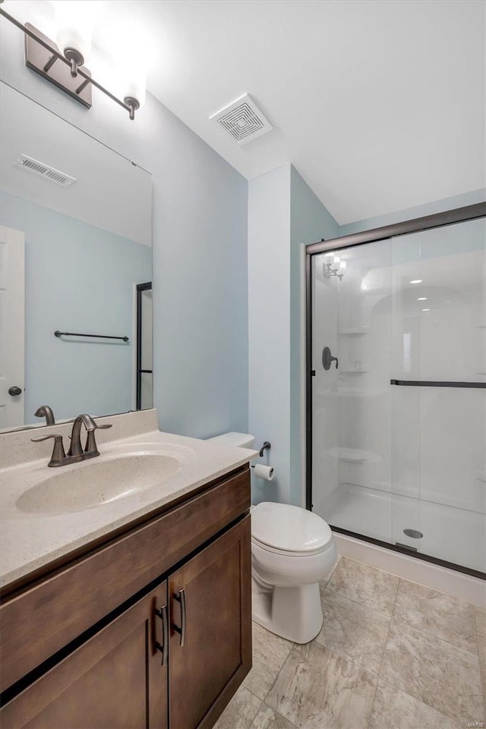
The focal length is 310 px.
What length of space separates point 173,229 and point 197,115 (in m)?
0.56

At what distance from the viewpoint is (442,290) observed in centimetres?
209

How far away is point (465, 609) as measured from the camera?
4.89ft

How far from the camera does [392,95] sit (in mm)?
1387

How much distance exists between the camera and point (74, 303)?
1.09 m

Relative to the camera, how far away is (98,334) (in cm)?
117

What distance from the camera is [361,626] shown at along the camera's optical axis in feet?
4.55

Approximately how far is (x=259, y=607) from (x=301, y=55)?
2362mm

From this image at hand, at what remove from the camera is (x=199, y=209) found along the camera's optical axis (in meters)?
1.63

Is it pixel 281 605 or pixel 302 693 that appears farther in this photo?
pixel 281 605

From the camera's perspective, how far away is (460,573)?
1.59 m

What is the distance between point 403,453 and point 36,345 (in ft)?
7.41

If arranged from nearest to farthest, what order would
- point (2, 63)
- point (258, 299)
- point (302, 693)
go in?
point (2, 63) < point (302, 693) < point (258, 299)

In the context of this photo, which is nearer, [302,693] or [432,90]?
[302,693]

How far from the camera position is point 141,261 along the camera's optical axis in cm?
132

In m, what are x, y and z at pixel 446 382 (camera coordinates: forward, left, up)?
(2.01, -1.33, -0.12)

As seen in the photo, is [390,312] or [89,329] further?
[390,312]

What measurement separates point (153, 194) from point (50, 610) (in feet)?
4.80

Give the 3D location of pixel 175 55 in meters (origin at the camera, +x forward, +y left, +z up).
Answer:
(1.20, 0.26, 1.20)

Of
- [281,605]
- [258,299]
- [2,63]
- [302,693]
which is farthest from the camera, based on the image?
[258,299]

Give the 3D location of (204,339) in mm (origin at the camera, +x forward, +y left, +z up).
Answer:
(1655, 206, 132)

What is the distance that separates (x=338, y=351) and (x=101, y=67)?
1.97m

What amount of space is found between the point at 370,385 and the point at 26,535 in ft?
7.33
